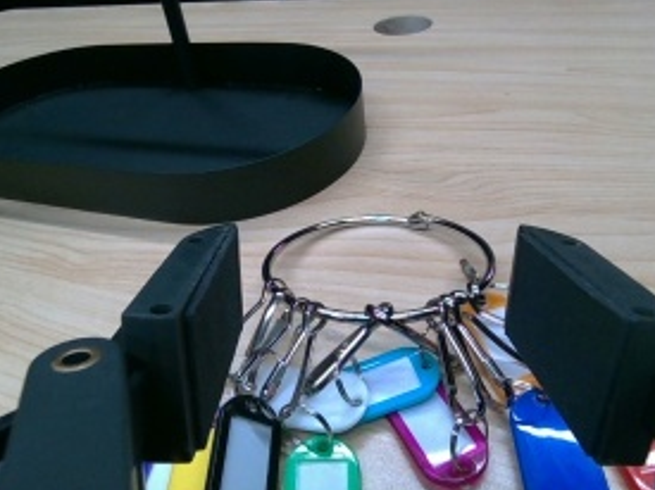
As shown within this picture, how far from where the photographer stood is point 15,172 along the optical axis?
0.276 metres

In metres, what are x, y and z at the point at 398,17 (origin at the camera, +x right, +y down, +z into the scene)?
(0.063, -0.200, 0.453)

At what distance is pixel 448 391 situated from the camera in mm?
158

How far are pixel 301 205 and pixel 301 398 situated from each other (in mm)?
117

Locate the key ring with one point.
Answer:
(377, 267)

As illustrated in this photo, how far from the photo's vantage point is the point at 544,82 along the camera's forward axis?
32.6cm

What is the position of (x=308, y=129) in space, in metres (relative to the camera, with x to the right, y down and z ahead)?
(-0.011, -0.069, 0.312)

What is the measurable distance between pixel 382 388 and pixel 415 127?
0.182 metres

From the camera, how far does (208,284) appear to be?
0.084 metres

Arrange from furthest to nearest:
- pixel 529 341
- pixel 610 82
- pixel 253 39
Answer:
pixel 253 39 > pixel 610 82 > pixel 529 341

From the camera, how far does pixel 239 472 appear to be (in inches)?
5.65

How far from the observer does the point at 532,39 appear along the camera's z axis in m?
0.382

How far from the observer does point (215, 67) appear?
37.0cm

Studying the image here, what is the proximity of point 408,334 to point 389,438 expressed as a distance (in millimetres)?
32

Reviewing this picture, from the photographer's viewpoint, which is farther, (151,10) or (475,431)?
(151,10)

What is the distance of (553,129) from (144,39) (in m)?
0.397

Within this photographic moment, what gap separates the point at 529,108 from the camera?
11.90 inches

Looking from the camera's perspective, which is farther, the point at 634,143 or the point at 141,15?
the point at 141,15
